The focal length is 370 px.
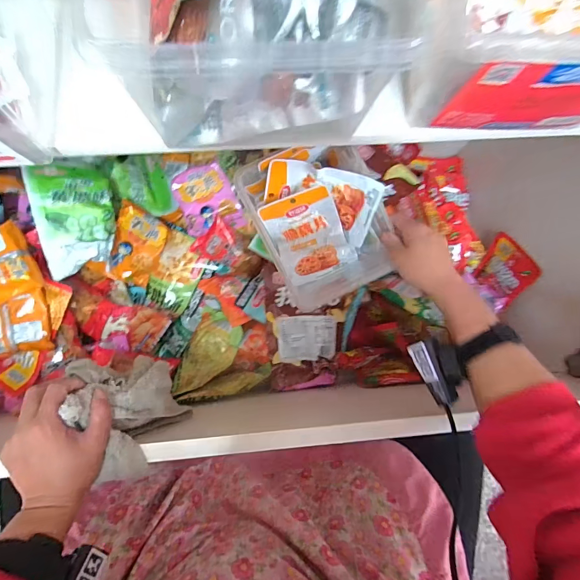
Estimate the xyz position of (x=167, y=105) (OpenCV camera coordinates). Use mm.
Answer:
(-100, -151, 299)

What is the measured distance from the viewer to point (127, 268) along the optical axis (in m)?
0.75

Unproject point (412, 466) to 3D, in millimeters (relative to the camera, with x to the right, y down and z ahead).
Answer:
(162, 232, 480)

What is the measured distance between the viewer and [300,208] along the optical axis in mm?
485

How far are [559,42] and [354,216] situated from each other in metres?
0.27

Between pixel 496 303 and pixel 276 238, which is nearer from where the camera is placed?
pixel 276 238

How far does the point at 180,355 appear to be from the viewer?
780 mm

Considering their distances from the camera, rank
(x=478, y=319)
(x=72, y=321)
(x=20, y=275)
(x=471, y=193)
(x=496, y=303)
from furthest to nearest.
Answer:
(x=471, y=193) → (x=496, y=303) → (x=72, y=321) → (x=20, y=275) → (x=478, y=319)

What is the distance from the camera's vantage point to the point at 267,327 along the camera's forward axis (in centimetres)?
72.9

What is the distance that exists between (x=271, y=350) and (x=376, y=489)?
325 millimetres

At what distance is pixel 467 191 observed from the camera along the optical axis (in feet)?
3.06

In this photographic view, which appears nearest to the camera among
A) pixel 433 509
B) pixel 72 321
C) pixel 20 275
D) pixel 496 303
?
pixel 433 509

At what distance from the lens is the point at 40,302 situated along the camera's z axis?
64.3cm

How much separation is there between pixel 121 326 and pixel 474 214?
0.89 metres

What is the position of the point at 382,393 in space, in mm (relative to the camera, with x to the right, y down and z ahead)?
(169, 190, 669)

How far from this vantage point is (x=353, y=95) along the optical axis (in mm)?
271

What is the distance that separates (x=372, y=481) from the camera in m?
0.48

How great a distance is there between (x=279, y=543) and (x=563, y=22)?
0.55m

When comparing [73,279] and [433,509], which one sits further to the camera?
[73,279]

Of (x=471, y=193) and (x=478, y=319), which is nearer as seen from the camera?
(x=478, y=319)

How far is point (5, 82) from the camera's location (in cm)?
28.0

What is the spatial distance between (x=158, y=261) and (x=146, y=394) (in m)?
0.42

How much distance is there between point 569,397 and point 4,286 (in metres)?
0.77
